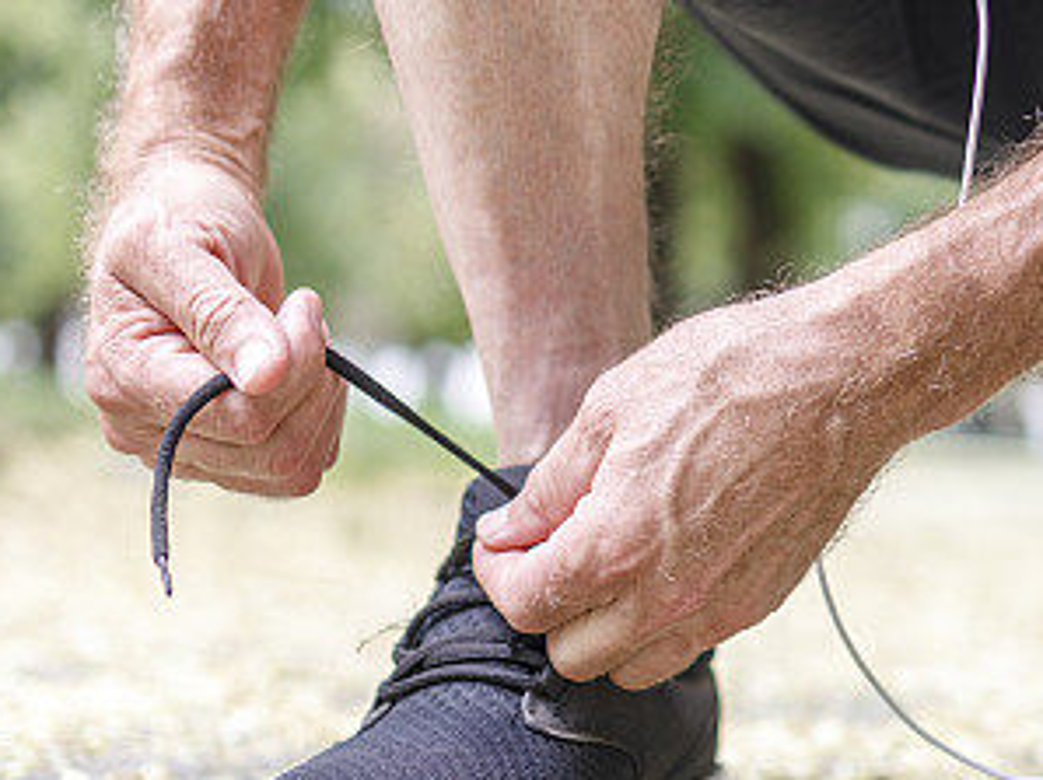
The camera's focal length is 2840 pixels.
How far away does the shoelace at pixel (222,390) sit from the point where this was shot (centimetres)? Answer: Somewhere near 94.1 centimeters.
